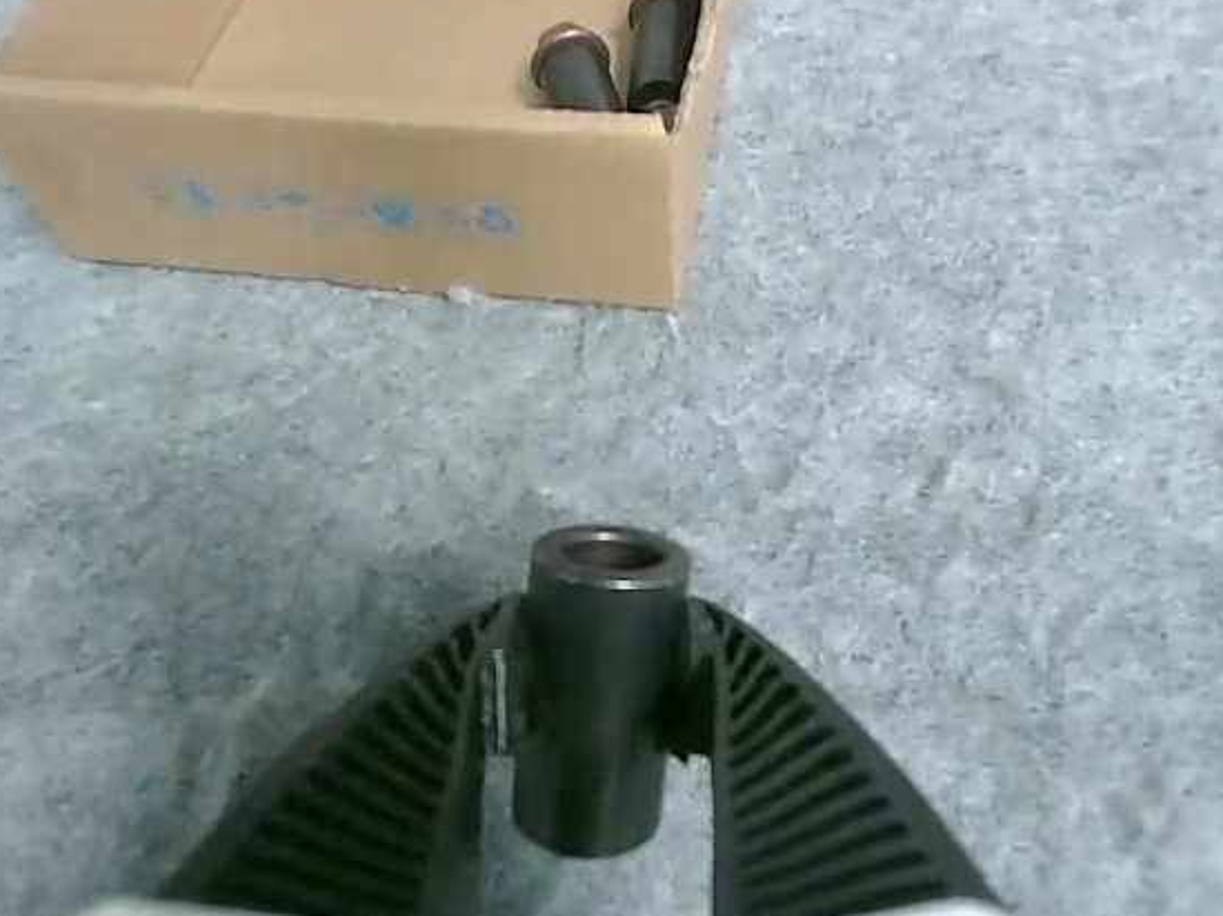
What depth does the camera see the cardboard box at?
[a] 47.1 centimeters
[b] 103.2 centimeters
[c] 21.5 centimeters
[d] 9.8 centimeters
c
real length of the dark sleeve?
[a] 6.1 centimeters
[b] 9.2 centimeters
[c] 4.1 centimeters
c
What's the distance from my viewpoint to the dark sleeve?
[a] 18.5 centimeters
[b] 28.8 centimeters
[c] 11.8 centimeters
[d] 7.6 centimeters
c
